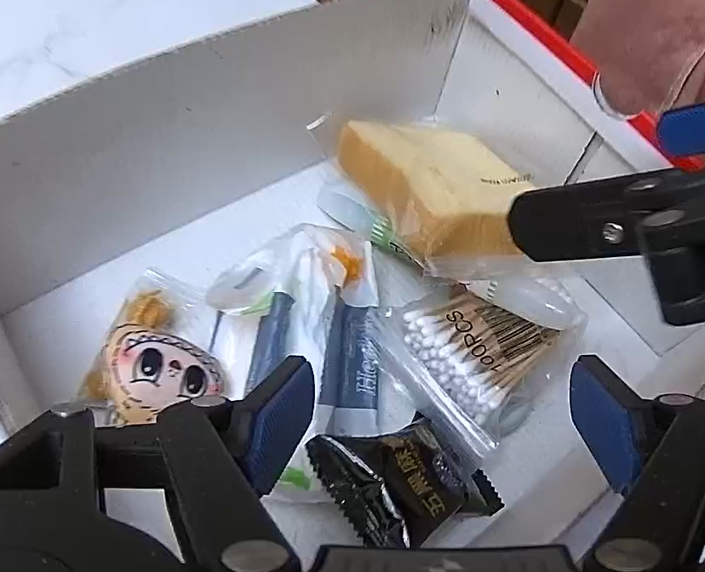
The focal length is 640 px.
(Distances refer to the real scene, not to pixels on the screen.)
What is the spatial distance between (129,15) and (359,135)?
0.686ft

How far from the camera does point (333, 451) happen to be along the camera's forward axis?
0.217m

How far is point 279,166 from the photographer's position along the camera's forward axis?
1.039 ft

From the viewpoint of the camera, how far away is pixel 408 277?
0.290 metres

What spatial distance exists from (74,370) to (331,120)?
0.173 m

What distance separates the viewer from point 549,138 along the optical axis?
29.4 cm

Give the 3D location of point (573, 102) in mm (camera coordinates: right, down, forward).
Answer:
(100, -83, 269)

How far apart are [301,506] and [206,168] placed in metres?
0.152

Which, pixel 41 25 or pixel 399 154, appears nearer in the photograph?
pixel 399 154

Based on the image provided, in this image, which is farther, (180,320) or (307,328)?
(180,320)

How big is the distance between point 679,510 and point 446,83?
30.9 centimetres

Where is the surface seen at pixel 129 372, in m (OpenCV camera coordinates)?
(-0.083, 0.033, 0.226)

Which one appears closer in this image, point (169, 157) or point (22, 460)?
point (22, 460)

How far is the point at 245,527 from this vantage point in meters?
0.071

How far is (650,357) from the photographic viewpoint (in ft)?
0.992

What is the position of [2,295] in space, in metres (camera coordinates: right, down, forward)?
(-0.156, 0.008, 0.252)

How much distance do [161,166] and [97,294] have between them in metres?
0.067

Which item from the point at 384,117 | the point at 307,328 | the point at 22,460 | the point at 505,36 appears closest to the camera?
the point at 22,460

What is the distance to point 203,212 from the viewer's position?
306 millimetres

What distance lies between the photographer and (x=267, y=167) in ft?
1.018

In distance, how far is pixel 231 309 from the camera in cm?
25.0

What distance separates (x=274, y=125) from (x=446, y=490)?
176 millimetres

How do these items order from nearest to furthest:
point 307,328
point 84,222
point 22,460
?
point 22,460
point 307,328
point 84,222
